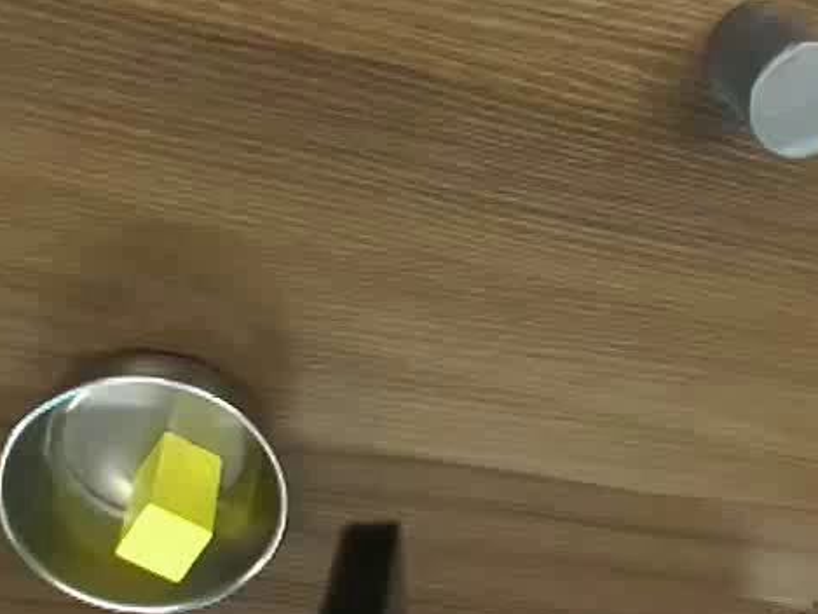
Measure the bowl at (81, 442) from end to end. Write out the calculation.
Real size ≈ 11.6 cm
Opposite edges: (30, 569), (255, 419)
Size in pixels = √((255 - 30)² + (569 - 419)²) = 270 px
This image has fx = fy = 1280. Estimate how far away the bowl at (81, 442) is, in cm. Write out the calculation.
Depth = focal length × real size / size in pixels = 1280 × 11.6 / 270 = 55.0 cm
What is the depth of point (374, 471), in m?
0.593
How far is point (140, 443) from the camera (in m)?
0.568
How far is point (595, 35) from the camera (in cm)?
50.1
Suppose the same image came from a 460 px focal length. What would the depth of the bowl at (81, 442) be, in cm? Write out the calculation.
Depth = focal length × real size / size in pixels = 460 × 11.6 / 270 = 19.8 cm
